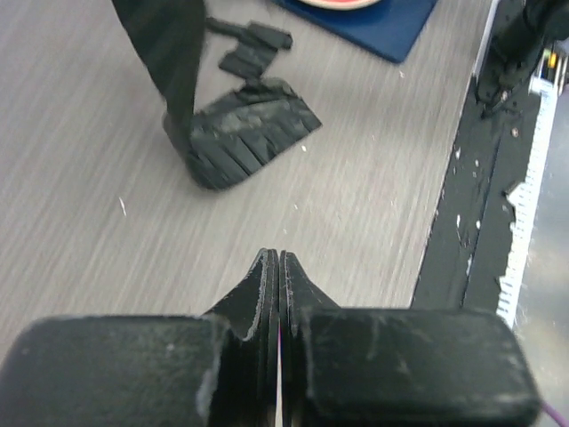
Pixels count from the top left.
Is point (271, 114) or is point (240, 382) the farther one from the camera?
point (271, 114)
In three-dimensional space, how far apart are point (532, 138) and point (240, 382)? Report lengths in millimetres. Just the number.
581
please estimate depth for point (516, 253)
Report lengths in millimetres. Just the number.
447
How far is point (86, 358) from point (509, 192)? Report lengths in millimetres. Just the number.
538
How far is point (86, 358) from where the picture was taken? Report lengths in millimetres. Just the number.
31
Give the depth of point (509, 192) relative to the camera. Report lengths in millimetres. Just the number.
463
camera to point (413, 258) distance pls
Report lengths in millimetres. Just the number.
438
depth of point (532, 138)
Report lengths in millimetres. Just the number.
487
